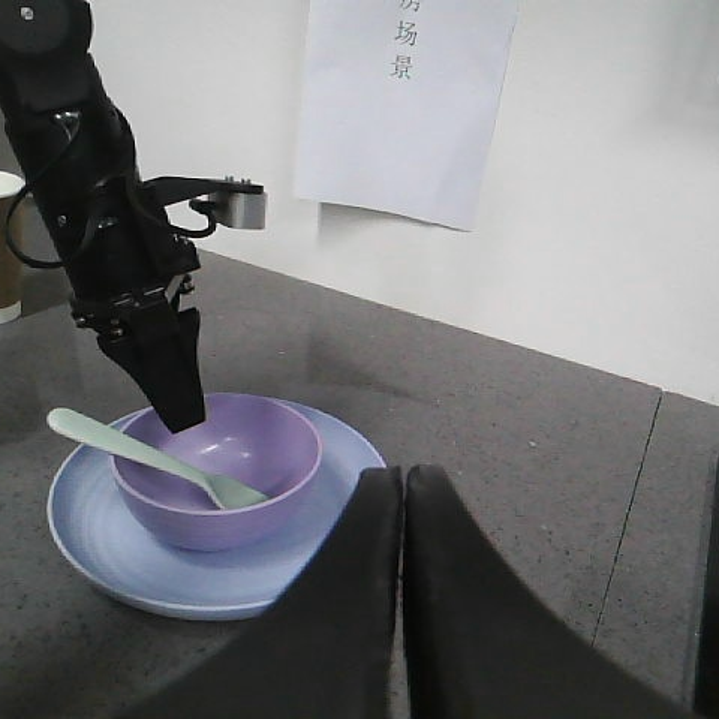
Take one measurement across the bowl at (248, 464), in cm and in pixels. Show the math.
Actual span ≈ 13.0 cm
Edges: (120, 493), (321, 449)
Span in pixels = √((321 - 120)² + (493 - 449)²) = 206 px
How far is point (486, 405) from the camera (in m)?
0.708
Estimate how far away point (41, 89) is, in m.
0.365
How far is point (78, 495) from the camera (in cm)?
49.6
